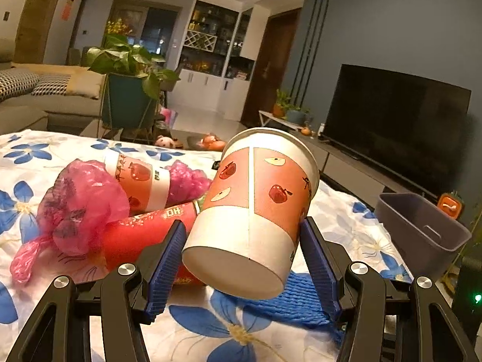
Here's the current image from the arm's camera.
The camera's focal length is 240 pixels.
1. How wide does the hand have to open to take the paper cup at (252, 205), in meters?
Best guess: 0.05 meters.
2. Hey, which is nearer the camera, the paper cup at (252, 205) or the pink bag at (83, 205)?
Closer: the paper cup
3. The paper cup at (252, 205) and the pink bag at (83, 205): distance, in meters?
About 0.14 meters apart.
